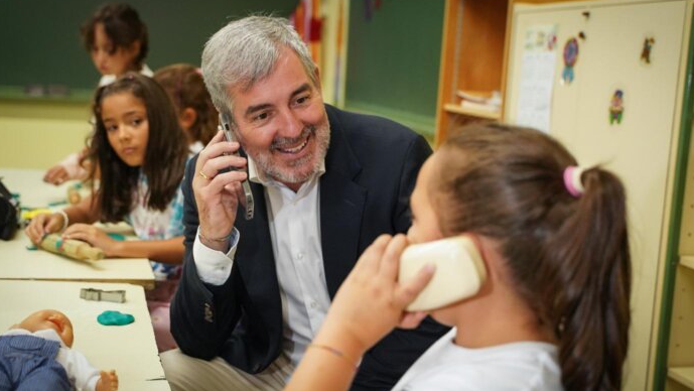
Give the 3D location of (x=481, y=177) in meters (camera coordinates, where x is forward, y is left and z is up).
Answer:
(1.06, -0.18, 0.02)

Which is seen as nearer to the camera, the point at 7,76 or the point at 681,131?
the point at 681,131

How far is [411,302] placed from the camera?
3.53ft

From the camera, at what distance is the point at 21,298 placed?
202 cm

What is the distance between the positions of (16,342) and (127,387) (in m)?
0.22

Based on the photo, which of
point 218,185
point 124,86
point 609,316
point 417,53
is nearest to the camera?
point 609,316

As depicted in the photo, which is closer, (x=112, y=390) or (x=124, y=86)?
(x=112, y=390)

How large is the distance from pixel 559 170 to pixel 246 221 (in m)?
1.12

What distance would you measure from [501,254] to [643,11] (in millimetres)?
1800

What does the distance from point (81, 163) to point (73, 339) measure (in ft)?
6.50

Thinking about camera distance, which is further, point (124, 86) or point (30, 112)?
point (30, 112)

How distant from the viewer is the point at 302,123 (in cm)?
192

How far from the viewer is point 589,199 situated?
3.26 ft

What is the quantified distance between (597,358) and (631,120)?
174 centimetres

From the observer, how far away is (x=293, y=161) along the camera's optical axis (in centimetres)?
193

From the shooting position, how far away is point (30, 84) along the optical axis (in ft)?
19.3

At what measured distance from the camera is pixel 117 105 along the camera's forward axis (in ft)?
9.45

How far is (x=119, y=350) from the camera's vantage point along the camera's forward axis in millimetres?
1677

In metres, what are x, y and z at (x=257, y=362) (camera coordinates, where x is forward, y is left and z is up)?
(2.06, 0.23, -0.43)

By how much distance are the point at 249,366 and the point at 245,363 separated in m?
0.01

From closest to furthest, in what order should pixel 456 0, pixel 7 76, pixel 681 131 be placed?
pixel 681 131 < pixel 456 0 < pixel 7 76

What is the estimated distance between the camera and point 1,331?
69.3 inches

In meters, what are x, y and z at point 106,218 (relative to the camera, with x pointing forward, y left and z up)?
(3.00, 0.91, -0.09)
